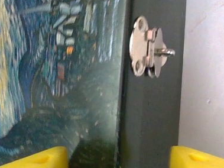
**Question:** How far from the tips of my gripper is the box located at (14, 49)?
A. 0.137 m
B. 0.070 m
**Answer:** B

